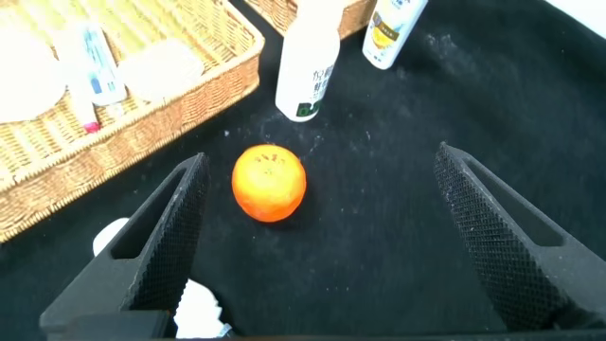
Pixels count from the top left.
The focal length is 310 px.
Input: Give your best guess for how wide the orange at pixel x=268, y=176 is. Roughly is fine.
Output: Approximately 7 centimetres.
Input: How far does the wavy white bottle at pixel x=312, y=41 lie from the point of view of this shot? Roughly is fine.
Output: Close to 30 centimetres.
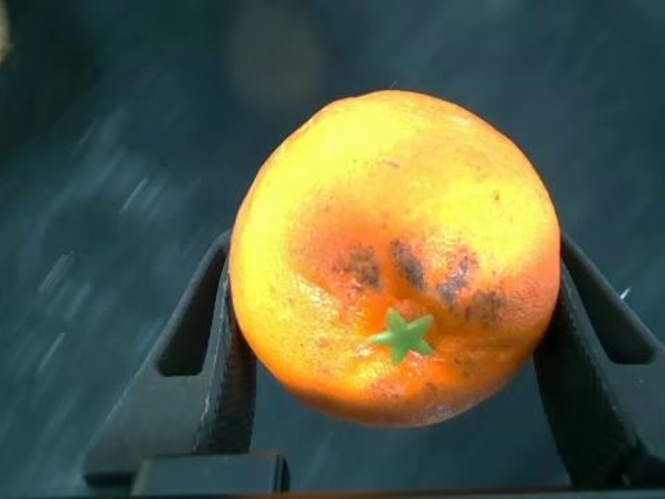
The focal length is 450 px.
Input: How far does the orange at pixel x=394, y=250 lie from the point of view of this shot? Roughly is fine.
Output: Close to 7 centimetres.
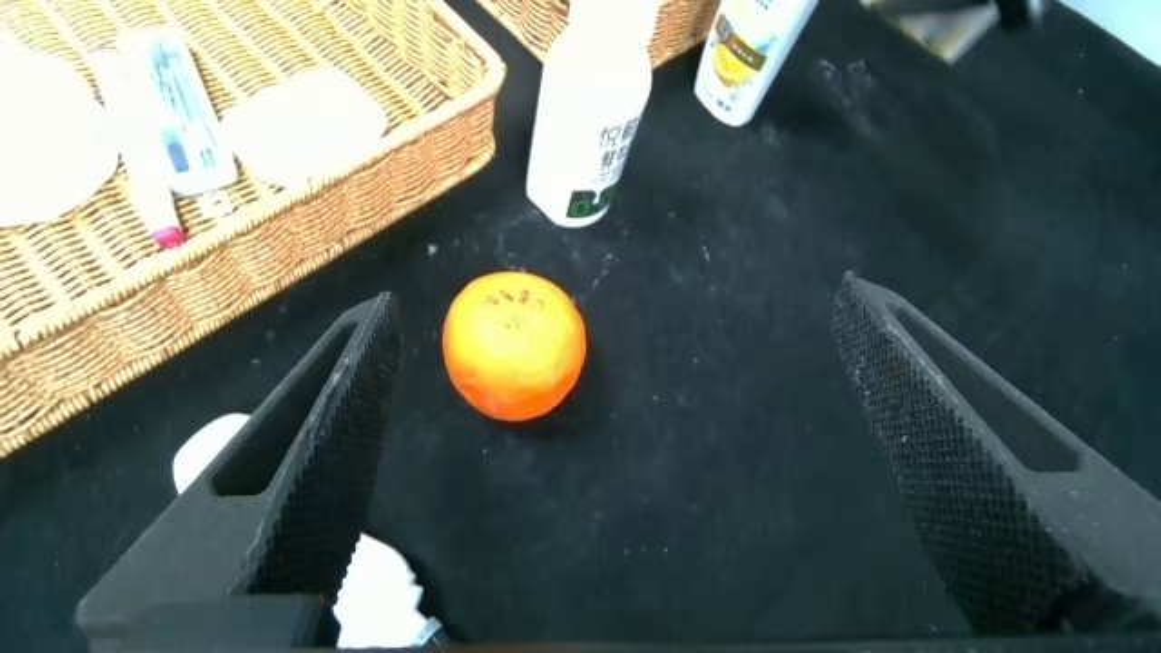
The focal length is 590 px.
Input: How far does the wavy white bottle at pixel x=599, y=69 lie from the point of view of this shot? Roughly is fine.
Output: Close to 29 centimetres.
